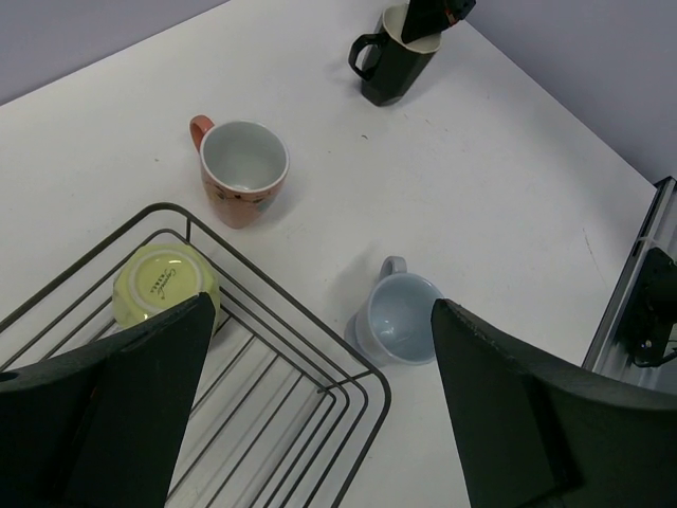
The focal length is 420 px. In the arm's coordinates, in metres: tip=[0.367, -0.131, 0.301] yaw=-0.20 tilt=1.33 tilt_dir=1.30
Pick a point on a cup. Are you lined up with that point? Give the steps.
Cup: pixel (243, 156)
Where the gripper would land if it went straight down: (250, 394)
Error right in the image ≈ -0.035 m
Error up in the image ≈ 0.223 m
Image right, in the arm's axes = (cos(yaw), sin(yaw)) = (cos(-0.20), sin(-0.20)) = (0.980, -0.199)
Image up, in the arm's axes = (-sin(yaw), cos(yaw)) = (0.199, 0.980)
Move = error right * image right + error up * image up = -0.035 * (0.980, -0.199) + 0.223 * (0.199, 0.980) = (0.010, 0.226) m
New position = tip + move = (0.367, -0.131) + (0.010, 0.226) = (0.377, 0.095) m
Length of the move = sqrt(0.010^2 + 0.226^2) = 0.226 m
Lined up (within 0.02 m)? 0.226 >= 0.02, so no
